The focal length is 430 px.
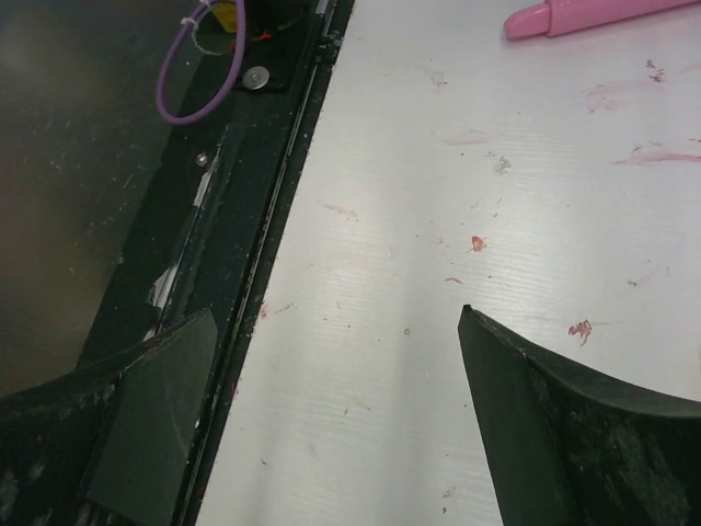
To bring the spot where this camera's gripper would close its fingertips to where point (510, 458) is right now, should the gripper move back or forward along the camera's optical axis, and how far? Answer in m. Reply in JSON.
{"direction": "back", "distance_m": 0.047}

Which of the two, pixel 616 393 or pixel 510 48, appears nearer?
pixel 616 393

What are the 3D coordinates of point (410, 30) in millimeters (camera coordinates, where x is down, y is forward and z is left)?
(-234, 425, -56)

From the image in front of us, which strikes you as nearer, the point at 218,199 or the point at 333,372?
the point at 333,372

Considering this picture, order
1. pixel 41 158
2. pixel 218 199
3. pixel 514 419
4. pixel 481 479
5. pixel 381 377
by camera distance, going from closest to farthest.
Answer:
pixel 514 419 → pixel 481 479 → pixel 381 377 → pixel 218 199 → pixel 41 158

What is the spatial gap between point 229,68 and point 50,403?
0.446 metres

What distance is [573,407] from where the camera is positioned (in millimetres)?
73

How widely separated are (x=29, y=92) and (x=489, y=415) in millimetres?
620

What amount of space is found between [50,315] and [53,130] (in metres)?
0.223

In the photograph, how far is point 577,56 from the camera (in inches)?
14.72

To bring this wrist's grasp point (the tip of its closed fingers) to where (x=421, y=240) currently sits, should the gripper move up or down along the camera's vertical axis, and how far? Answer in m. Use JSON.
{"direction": "up", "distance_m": 0.039}

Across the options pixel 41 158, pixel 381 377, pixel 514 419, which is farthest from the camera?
pixel 41 158

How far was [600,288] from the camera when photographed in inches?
11.68

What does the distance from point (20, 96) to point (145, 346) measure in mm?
564

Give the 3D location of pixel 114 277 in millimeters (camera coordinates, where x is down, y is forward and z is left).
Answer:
(11, 377, 211)

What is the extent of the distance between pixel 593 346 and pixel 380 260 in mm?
159

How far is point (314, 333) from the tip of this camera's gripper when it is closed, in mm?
180

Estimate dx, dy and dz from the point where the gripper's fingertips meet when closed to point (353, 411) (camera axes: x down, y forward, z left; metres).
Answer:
(0.082, 0.149, -0.006)

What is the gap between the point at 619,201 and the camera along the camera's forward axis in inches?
12.50

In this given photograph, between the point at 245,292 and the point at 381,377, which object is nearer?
the point at 381,377

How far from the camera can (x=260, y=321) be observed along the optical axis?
337 millimetres

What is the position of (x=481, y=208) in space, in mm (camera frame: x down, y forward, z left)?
(-44, 337, -100)

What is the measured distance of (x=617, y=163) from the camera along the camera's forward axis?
12.96 inches

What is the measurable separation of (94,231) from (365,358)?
28.6 cm

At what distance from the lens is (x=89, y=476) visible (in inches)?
3.10

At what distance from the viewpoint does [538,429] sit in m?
0.087

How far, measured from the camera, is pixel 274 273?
0.351 meters
